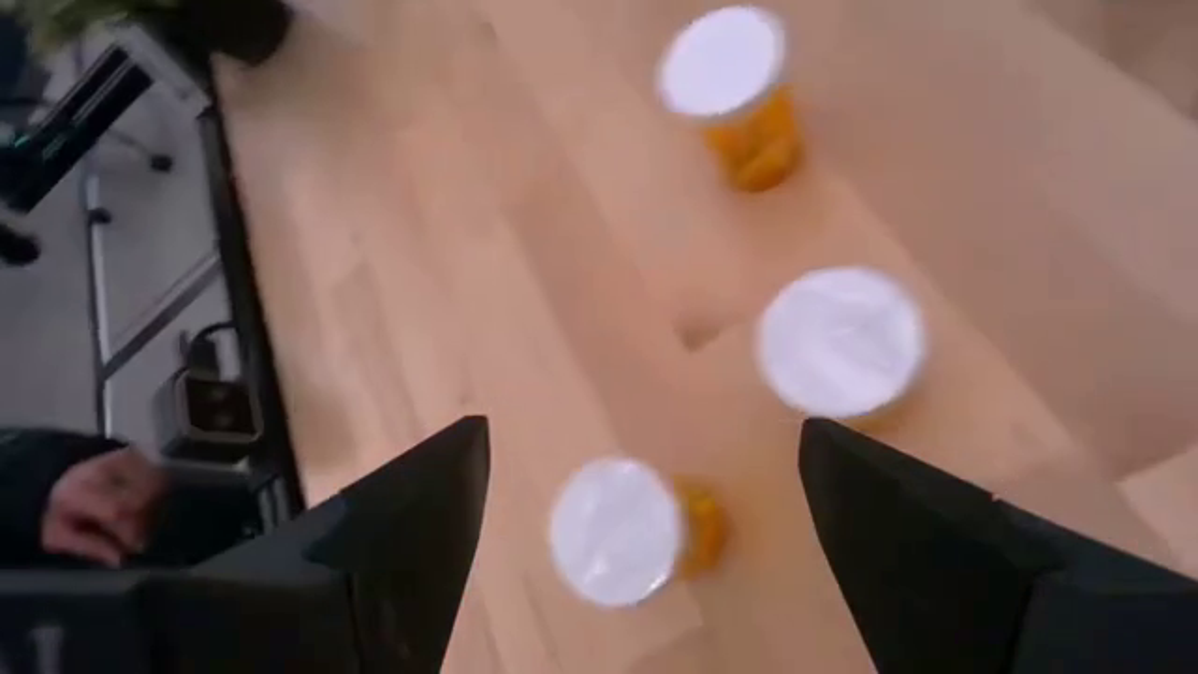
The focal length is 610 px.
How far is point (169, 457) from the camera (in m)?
0.33
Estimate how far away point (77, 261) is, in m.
2.38
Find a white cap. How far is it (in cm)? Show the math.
Location: (618, 530)
Endpoints: (570, 480), (662, 584)
Apparent span = √((662 - 570)² + (584 - 480)²) = 139 px
True span ≈ 4.3 cm
Distance from the camera = focal length × true span / apparent span = 610 × 4.3 / 139 = 18.9 cm
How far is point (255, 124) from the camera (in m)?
0.48
